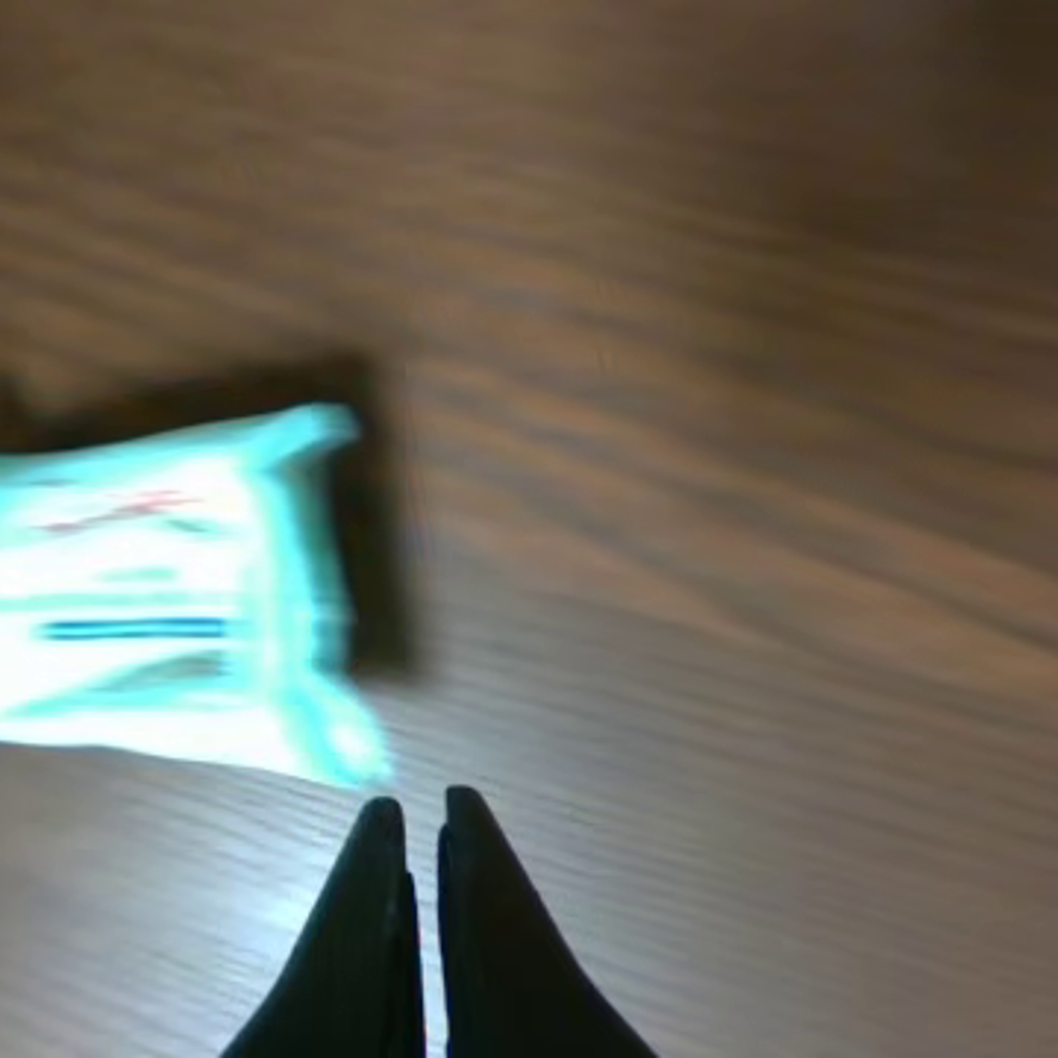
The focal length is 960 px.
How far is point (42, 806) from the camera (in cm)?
24.8
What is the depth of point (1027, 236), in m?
0.20
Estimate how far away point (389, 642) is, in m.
0.23
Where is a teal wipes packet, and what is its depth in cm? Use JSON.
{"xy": [107, 577], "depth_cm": 20.1}
